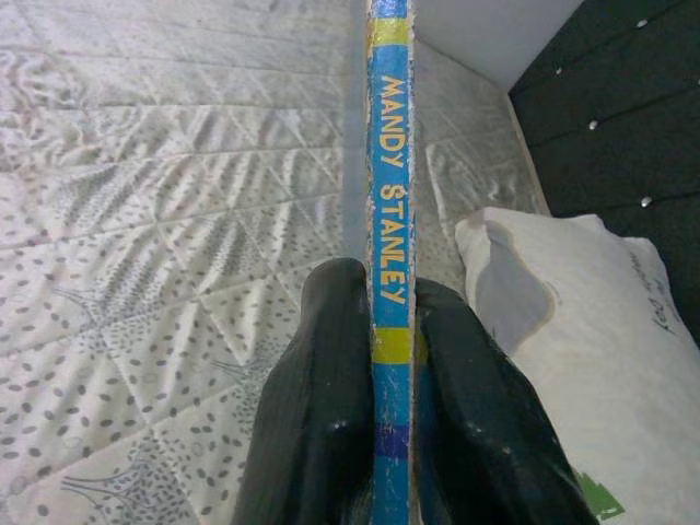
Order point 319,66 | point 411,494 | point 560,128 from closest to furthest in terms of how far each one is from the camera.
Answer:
point 411,494
point 319,66
point 560,128

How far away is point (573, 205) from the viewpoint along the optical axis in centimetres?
91.0

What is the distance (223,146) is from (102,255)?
0.776 ft

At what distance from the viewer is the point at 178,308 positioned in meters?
0.434

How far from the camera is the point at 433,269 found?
0.671 metres

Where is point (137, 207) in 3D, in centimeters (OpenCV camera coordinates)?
(-23.1, -5.8, 47.8)

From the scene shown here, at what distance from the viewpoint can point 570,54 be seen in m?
1.081

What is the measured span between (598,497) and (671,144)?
2.082 ft

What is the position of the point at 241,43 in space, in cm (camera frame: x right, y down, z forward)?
(-19.3, -37.9, 77.4)

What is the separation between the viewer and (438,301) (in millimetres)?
77

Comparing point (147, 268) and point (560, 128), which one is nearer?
point (147, 268)

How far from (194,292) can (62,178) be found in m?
0.179

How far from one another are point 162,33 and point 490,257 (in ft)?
1.957

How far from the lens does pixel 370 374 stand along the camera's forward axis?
64 mm

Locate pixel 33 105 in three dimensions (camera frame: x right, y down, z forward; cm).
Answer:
(-35.1, -17.2, 49.2)

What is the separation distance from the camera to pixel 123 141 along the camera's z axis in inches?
20.50

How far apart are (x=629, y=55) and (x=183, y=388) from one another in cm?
103.3

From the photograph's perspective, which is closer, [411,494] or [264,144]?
[411,494]

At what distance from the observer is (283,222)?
1.869 ft

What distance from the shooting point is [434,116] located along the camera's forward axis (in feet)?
3.207

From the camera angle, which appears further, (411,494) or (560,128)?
(560,128)

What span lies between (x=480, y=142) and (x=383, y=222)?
1.013 metres

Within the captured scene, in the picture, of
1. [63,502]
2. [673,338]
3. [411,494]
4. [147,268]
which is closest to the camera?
[411,494]
